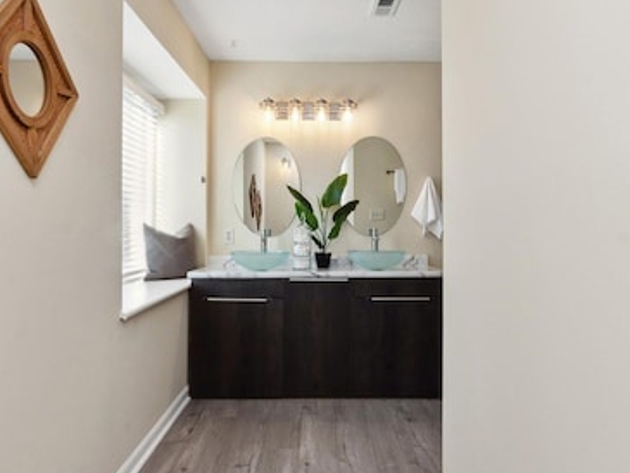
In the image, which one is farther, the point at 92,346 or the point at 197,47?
the point at 197,47

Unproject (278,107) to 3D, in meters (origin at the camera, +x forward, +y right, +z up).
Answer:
(4.29, -0.29, 1.05)

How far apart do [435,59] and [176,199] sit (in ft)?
7.78

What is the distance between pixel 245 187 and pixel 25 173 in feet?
9.03

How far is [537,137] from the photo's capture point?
122cm

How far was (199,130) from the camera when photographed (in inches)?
164

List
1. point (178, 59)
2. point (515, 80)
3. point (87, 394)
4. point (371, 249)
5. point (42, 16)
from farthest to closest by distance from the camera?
point (371, 249), point (178, 59), point (87, 394), point (42, 16), point (515, 80)

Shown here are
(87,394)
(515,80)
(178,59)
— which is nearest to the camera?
(515,80)

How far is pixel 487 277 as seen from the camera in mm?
1596

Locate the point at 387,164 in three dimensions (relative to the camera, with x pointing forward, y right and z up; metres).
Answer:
(4.33, 0.60, 0.59)

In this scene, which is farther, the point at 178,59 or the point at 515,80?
the point at 178,59

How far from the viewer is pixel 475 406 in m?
1.72

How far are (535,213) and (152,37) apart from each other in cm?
237

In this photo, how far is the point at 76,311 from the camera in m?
1.96

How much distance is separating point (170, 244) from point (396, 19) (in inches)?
86.9

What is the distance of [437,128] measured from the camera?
14.2ft

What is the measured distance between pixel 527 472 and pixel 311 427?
2004 mm

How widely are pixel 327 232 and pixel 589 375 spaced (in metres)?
3.28

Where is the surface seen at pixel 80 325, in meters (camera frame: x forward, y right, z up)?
(1.99, -0.88, -0.33)

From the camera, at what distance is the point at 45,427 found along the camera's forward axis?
174 centimetres

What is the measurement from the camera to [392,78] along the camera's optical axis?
433cm

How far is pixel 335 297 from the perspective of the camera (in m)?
3.67

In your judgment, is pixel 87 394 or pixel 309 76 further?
pixel 309 76
